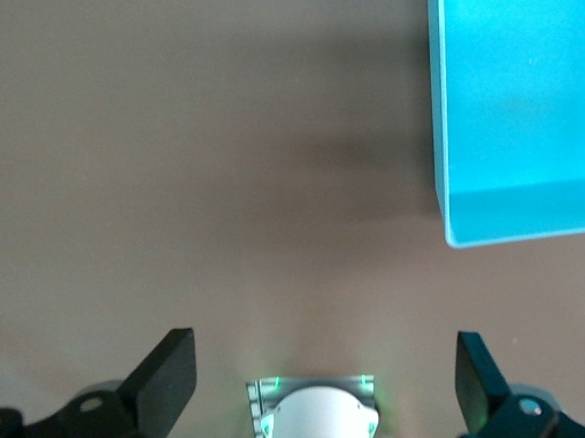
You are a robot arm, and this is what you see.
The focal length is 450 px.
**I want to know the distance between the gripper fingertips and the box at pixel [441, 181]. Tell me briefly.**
31cm.

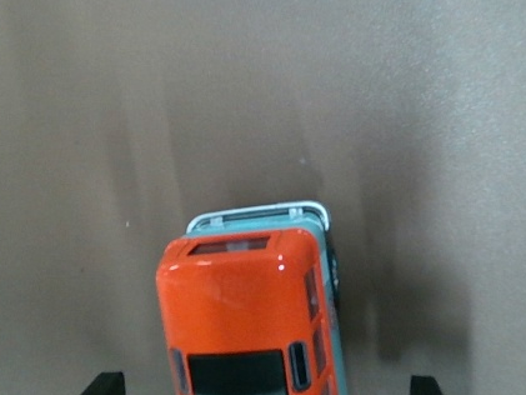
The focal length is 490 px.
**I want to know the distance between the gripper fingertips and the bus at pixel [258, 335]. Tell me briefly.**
5cm.

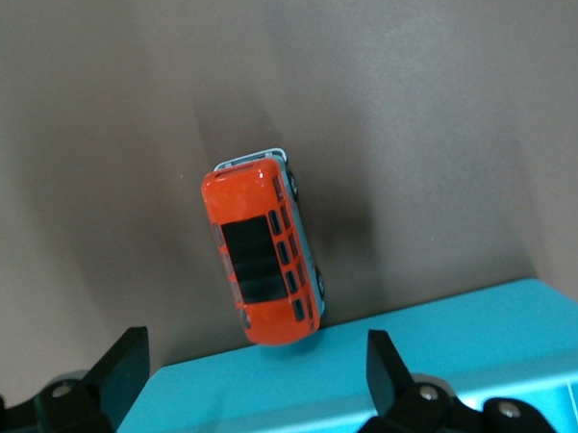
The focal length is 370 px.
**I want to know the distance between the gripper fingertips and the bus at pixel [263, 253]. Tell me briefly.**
5cm.

